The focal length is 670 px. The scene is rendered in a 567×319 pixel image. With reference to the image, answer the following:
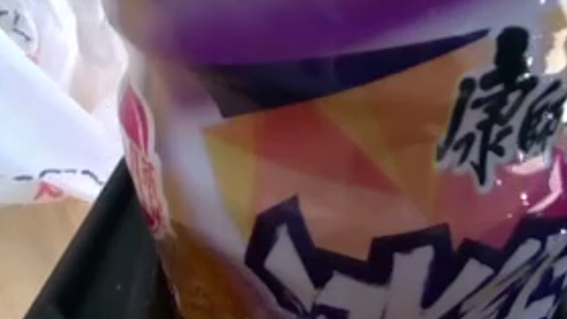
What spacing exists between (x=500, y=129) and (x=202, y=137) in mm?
29

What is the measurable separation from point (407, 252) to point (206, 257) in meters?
0.022

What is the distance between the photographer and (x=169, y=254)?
8.0 cm

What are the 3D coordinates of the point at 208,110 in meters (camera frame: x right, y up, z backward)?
(-0.007, 0.005, -0.065)

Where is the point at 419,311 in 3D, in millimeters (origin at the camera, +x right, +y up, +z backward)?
(15, -17, -73)

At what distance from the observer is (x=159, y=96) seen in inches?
2.65

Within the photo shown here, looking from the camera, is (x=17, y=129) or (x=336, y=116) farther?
(x=17, y=129)

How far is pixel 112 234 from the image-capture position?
0.094 metres

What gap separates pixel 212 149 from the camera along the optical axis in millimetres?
67

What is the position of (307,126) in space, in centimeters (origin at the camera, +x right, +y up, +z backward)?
(0.2, 0.3, -6.3)

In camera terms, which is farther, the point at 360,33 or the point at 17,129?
the point at 17,129

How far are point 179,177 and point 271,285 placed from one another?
0.051 ft

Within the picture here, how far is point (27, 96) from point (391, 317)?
18.6 centimetres

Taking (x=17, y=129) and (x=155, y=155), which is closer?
(x=155, y=155)

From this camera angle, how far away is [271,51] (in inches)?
2.36

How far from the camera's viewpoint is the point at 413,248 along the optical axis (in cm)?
6.9

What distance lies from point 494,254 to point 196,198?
0.106ft

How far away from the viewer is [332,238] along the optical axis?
0.226ft

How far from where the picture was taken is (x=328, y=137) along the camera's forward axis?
0.064 meters

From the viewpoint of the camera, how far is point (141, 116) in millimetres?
72
